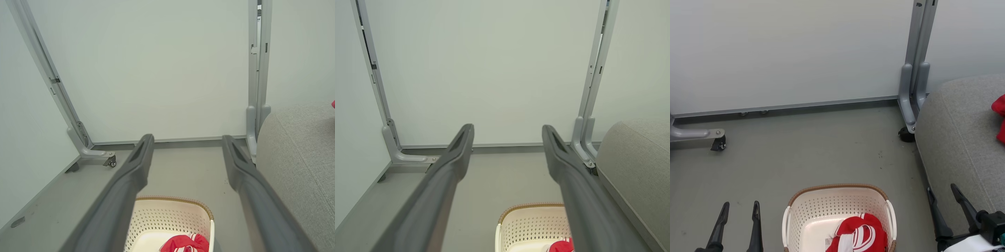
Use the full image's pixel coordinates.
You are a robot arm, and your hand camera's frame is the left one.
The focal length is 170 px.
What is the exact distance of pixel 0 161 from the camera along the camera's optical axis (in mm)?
661

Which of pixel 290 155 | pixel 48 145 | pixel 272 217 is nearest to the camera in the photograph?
pixel 272 217

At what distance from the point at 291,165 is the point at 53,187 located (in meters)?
1.086

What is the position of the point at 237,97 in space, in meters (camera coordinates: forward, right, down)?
(0.767, 0.328, -0.130)

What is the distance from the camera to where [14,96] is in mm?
714

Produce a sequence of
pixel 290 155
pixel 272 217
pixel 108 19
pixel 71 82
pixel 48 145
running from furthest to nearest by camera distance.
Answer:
1. pixel 71 82
2. pixel 48 145
3. pixel 108 19
4. pixel 290 155
5. pixel 272 217

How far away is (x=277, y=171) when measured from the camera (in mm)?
361

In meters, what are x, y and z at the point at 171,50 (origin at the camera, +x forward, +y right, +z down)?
(0.742, 0.017, -0.329)

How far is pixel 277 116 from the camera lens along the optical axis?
1.541 feet

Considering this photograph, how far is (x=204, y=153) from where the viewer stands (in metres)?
0.905

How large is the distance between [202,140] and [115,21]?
0.739 metres

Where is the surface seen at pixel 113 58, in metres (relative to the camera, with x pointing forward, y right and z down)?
(0.824, -0.251, -0.317)

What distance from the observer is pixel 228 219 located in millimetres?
563

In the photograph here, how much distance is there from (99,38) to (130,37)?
0.497 ft

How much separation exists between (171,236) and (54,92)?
33.40 inches

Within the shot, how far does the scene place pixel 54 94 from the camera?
876mm

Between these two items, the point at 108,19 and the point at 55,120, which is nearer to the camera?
the point at 108,19

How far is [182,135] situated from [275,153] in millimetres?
574

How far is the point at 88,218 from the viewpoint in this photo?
0.061 meters

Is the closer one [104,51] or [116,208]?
[116,208]

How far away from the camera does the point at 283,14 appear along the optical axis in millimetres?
580

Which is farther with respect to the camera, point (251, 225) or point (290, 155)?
point (290, 155)

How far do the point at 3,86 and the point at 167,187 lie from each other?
761 millimetres
